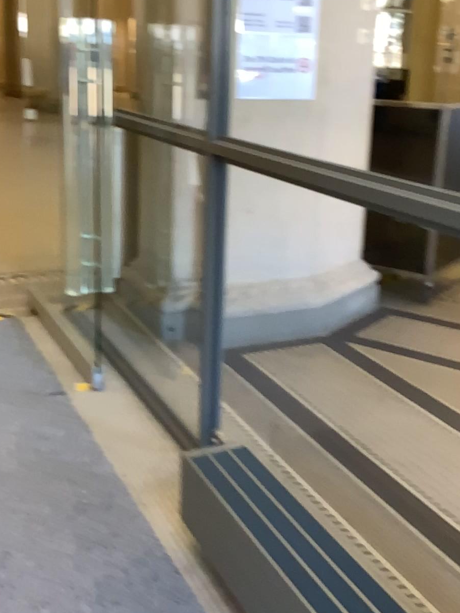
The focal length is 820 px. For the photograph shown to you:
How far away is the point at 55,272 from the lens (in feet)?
16.5

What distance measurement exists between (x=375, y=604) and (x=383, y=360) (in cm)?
236

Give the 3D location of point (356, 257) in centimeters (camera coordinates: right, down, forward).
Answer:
(73, -28, 469)

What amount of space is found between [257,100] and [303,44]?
37 centimetres

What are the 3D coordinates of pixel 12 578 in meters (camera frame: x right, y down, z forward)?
(-0.59, 0.74, 2.32)

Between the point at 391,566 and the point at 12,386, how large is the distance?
2053 millimetres

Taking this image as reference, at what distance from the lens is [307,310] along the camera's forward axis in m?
4.31

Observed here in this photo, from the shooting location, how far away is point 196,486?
7.53ft

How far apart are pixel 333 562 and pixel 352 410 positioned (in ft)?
5.32

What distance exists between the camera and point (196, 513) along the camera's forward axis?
90.8 inches

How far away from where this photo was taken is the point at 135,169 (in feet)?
13.7

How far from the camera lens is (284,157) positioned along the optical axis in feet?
6.93

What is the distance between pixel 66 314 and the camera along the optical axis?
177 inches

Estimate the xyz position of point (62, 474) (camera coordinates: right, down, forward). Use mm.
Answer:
(-562, 564, 2841)

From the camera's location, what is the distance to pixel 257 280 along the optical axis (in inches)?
165

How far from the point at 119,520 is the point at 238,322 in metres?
1.70

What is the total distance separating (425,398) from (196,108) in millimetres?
1624

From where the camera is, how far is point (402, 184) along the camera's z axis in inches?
66.6
